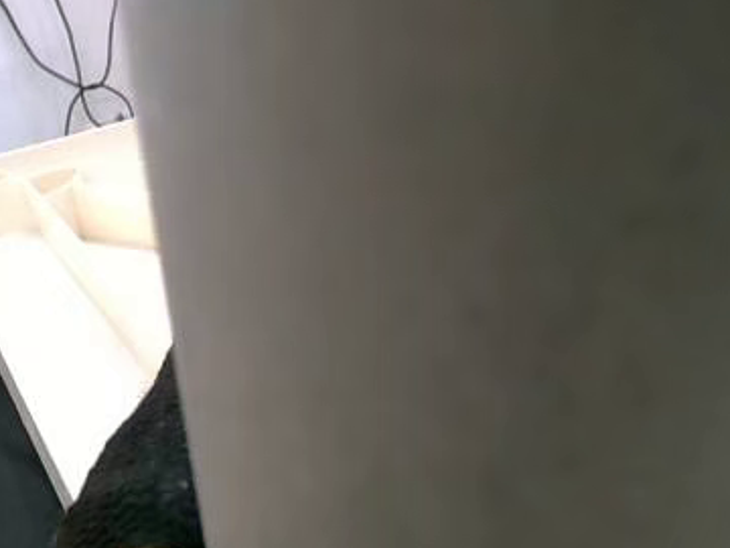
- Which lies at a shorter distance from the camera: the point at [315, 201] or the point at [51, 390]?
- That would be the point at [315, 201].
